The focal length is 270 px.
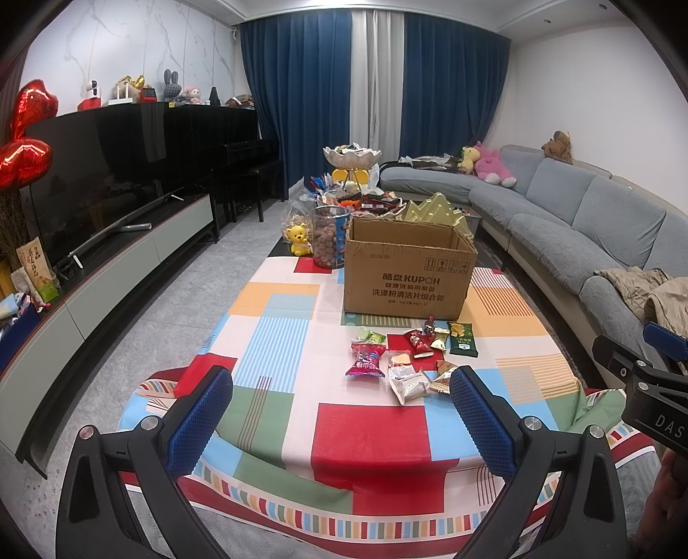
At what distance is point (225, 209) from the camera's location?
2150 millimetres

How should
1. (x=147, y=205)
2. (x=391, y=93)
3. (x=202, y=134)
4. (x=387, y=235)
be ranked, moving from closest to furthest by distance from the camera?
(x=387, y=235)
(x=147, y=205)
(x=202, y=134)
(x=391, y=93)

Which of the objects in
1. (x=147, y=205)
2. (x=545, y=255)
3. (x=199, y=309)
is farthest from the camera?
(x=147, y=205)

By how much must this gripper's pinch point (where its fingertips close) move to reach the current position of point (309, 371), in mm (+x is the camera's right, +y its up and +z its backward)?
(-50, -91, -275)

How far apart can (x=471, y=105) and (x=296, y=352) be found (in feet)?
10.449

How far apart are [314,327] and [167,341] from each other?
2.989ft

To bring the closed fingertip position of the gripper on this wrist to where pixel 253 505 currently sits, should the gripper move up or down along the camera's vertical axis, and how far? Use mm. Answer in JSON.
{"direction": "down", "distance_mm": 197}

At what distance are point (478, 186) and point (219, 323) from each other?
7.218 ft

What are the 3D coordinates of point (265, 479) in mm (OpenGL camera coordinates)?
(-88, -215, -240)

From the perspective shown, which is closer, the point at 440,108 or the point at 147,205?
the point at 147,205

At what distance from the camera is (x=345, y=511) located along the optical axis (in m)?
0.250

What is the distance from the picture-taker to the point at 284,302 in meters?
0.555

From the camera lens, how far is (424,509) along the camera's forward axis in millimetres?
246

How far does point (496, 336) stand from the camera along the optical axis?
0.462 m

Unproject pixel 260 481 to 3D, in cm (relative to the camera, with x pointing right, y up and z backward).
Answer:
(-9.2, -21.6, -23.5)

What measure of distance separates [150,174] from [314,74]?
1988 millimetres

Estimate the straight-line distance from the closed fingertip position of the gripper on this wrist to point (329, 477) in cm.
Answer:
25.8

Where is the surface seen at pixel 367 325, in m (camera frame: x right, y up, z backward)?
(0.050, -0.062, -0.498)

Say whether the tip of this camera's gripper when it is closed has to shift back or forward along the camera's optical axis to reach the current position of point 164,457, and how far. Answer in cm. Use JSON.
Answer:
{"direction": "back", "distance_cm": 7.7}

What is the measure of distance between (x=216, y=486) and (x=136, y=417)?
147 millimetres

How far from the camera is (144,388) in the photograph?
0.317 m

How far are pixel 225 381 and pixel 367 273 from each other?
383mm

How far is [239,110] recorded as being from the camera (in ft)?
6.734

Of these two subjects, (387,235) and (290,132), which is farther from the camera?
(290,132)

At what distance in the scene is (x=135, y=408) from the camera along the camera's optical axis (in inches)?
9.90

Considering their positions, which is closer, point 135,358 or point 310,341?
point 310,341

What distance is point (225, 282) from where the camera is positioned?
4.615 ft
